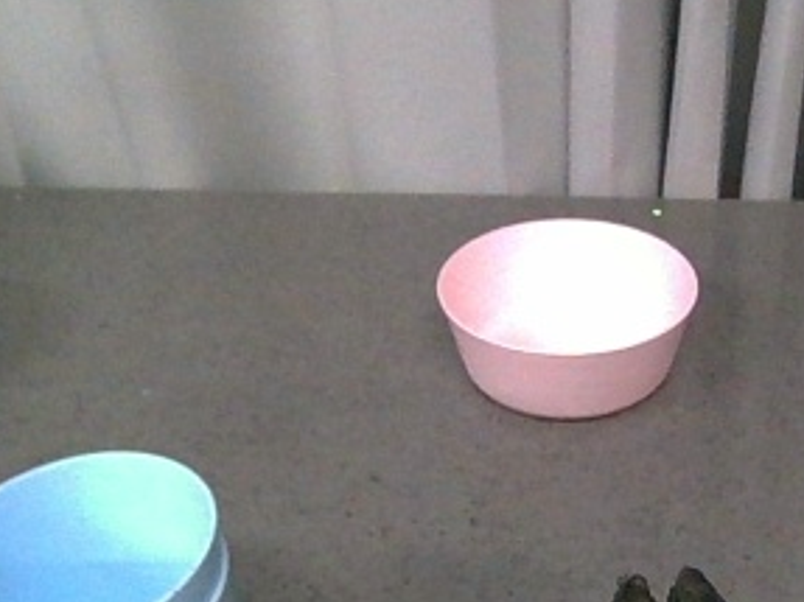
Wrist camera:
Query: I'm about to grab the pink bowl. How wide is it? Use m.
Result: about 0.111 m
Query: Camera-to-pink bowl range? Use m.
Result: about 0.569 m
